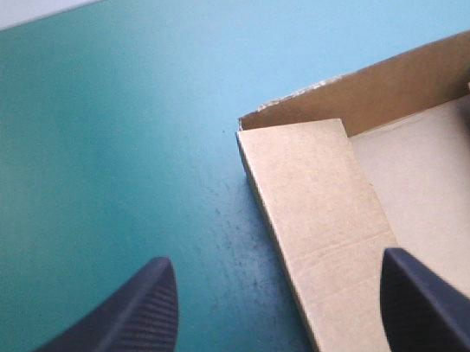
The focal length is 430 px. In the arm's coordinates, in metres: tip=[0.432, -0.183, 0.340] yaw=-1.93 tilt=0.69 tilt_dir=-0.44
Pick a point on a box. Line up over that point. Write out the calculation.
Box: at (376, 158)
Spot straight below the gripper: (257, 305)
Error right in the picture ≈ 0.111 m
Error up in the picture ≈ 0.126 m
Picture right, in the arm's axes = (cos(yaw), sin(yaw)) = (cos(-1.93), sin(-1.93)) = (-0.352, -0.936)
Picture up, in the arm's axes = (-sin(yaw), cos(yaw)) = (0.936, -0.352)
Move = error right × picture right + error up × picture up = 0.111 × (-0.352, -0.936) + 0.126 × (0.936, -0.352) = (0.079, -0.148) m
Target = tip + move = (0.432, -0.183) + (0.079, -0.148) = (0.511, -0.331) m
Length of the move = √(0.079² + (-0.148)²) = 0.168 m
Lined up already (within 0.02 m)? 0.168 ≥ 0.02, so no
